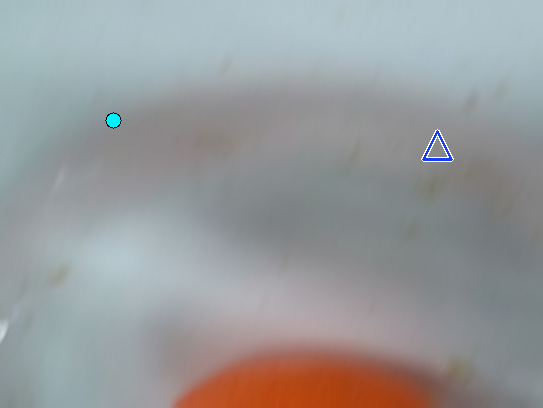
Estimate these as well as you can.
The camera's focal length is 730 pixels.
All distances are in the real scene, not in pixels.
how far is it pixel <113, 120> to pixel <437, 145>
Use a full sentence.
Measured in 3D, the distance from pixel <113, 120> to pixel <437, 145> is 2.4 inches.
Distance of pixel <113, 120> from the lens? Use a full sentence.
Looking through the camera, pixel <113, 120> is about 5.5 inches away.
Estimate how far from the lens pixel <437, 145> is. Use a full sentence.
Pixel <437, 145> lies at roughly 5.4 inches from the camera.
